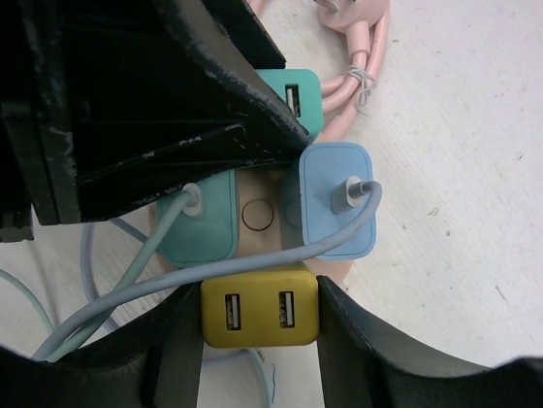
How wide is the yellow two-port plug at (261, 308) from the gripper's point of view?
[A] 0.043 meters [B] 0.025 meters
[B] 0.025 meters
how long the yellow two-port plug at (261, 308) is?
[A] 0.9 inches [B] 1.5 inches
[B] 1.5 inches
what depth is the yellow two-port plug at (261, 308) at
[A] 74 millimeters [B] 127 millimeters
[B] 127 millimeters
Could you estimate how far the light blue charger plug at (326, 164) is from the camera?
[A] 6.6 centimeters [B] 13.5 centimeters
[B] 13.5 centimeters
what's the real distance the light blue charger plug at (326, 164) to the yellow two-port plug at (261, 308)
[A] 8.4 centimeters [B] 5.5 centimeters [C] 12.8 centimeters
[B] 5.5 centimeters
